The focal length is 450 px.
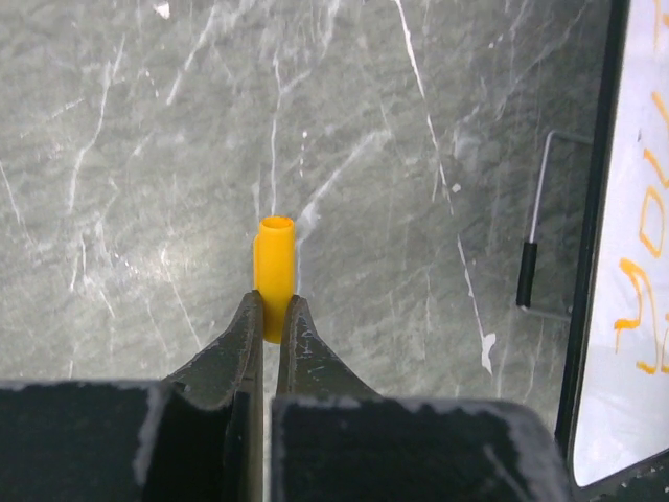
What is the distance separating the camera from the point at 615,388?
203mm

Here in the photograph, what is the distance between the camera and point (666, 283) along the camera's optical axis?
0.256 metres

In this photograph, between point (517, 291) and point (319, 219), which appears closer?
point (319, 219)

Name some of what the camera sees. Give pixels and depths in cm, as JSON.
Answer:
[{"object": "board", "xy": [663, 419], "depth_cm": 27.0}, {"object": "yellow marker cap", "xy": [274, 267], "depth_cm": 13.6}, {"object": "hex key", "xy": [531, 241], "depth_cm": 37.9}]

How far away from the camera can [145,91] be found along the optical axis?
31.6 cm

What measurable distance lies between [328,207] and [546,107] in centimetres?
20.5

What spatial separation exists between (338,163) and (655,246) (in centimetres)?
20.3

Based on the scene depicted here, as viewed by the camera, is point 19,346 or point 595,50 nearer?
point 19,346

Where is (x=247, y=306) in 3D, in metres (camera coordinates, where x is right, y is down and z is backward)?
(-0.025, 0.016, -0.126)

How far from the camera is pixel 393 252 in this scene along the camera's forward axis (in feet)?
1.167

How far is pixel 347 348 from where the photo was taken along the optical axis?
1.136 feet

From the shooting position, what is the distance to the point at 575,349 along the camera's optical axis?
175 mm

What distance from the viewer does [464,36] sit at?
1.223 feet

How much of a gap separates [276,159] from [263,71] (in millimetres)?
67

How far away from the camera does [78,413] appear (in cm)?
3.2

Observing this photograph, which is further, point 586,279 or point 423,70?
point 423,70

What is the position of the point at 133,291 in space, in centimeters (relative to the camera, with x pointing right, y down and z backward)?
(-14.4, 2.9, -31.2)

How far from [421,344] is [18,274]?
0.984 feet
